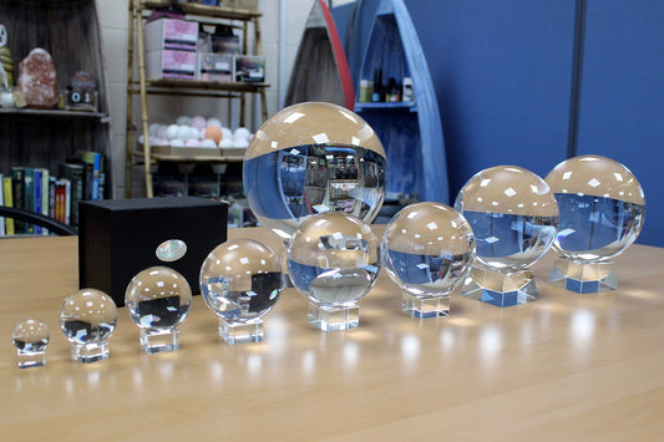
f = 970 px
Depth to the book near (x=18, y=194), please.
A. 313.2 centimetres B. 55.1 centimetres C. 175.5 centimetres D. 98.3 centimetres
A
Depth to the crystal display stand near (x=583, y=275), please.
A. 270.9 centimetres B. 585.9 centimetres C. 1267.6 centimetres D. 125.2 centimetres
D
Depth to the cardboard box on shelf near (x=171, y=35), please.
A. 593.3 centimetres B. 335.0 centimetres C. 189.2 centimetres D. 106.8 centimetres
B
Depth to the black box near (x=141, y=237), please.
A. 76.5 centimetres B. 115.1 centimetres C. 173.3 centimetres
B
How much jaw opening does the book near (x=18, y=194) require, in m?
0.028 metres
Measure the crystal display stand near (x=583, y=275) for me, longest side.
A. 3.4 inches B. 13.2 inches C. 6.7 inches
A
